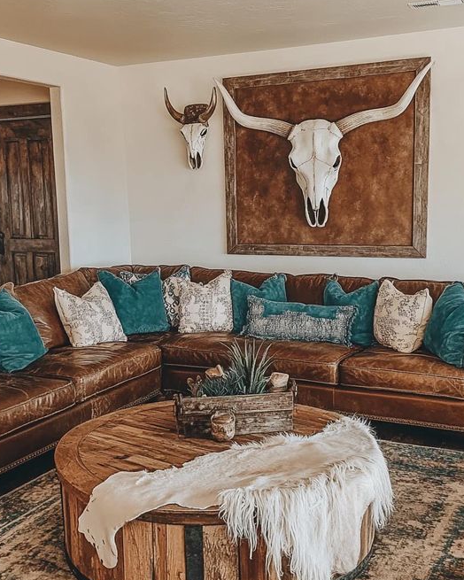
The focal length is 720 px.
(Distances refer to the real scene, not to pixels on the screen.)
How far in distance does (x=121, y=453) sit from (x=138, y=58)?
4.08 m

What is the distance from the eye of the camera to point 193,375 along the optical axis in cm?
494

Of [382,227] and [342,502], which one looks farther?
[382,227]

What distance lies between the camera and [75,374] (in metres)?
4.20

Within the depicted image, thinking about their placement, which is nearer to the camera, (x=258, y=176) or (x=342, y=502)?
(x=342, y=502)

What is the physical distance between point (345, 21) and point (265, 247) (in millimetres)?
1865

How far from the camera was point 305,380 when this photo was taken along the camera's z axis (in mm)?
4574

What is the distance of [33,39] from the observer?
17.3ft

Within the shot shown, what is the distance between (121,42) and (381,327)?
2.84 meters

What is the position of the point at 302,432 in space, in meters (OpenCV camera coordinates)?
(0.31, 0.62, 3.12)

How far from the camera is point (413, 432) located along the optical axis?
446 centimetres

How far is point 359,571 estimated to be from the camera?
2739 mm

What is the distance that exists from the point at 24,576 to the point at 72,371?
62.9 inches

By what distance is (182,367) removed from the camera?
197 inches

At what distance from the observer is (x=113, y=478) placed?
2646 mm

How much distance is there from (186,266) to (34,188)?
87.8 inches

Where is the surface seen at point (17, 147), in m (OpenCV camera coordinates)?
(-2.12, -1.41, 7.13)

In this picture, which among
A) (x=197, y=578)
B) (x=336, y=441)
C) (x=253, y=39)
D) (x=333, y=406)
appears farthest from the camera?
(x=253, y=39)

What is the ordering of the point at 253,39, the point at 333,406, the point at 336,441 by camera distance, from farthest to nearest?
the point at 253,39 → the point at 333,406 → the point at 336,441

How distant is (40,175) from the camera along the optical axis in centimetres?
702

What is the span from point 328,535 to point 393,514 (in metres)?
0.83

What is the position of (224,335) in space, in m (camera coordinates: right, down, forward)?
(-0.05, 0.32, 5.18)
